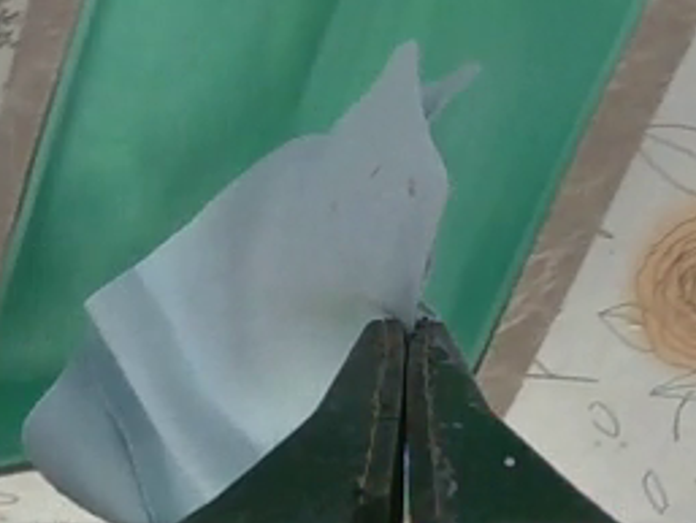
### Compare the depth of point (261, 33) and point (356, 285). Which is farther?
point (261, 33)

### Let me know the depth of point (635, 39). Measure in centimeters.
17.1

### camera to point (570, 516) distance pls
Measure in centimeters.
8.1

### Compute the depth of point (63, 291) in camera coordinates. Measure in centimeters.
21.7

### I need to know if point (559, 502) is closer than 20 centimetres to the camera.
yes

